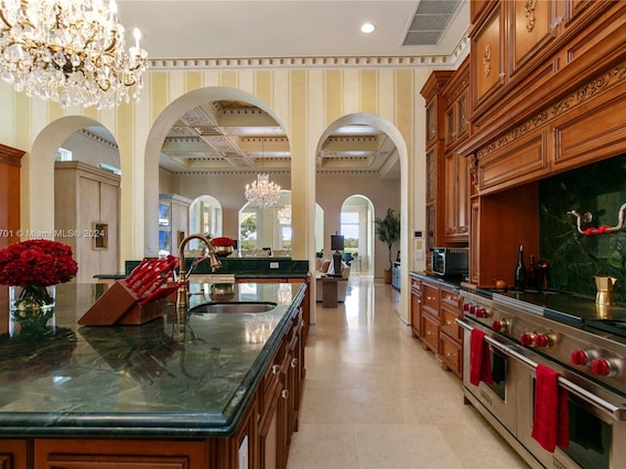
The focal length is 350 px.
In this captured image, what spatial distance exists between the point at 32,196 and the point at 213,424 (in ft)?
18.8

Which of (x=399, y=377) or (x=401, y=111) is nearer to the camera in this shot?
(x=399, y=377)

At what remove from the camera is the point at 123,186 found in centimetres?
484

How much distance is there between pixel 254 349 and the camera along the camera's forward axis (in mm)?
1128

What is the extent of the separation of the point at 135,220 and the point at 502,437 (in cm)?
479

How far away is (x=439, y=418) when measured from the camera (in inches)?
101

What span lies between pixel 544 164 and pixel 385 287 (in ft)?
27.0

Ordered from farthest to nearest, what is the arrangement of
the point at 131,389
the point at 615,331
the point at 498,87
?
the point at 498,87 > the point at 615,331 > the point at 131,389

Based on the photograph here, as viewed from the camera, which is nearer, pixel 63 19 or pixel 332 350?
pixel 63 19

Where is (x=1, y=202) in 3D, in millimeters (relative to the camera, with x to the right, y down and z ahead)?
(-4147, -433, 4671)

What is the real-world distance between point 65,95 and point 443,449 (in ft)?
12.8

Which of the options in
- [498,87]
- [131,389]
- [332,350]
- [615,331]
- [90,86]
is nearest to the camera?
[131,389]

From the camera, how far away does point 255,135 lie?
8491mm

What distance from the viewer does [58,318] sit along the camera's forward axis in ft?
5.25

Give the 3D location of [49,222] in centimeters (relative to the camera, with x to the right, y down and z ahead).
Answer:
(-384, -17, 510)

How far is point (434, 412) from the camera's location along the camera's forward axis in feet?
8.75

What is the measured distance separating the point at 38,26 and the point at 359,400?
379cm

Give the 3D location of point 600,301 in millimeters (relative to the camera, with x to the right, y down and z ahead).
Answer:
(1625, 377, 1949)

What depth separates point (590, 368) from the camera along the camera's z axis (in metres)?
1.48

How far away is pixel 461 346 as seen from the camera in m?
3.01

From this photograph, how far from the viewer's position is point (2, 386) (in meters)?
0.85

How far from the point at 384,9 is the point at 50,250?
3838 millimetres
